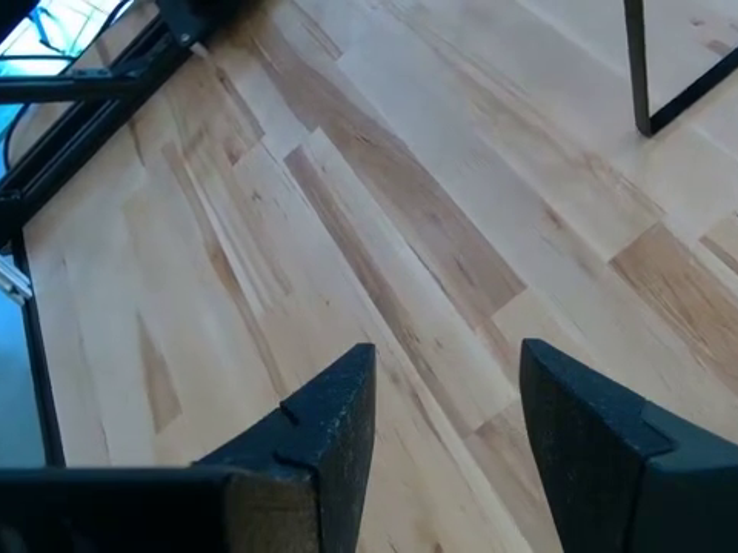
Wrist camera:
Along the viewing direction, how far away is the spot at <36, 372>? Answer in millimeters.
520 mm

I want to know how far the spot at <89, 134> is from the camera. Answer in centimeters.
58.6 cm

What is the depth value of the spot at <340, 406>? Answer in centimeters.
7.4 cm

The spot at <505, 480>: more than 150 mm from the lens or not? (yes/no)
Yes

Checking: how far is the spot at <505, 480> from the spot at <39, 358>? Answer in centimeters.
48.1 cm

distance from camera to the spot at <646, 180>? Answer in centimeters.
28.8 cm

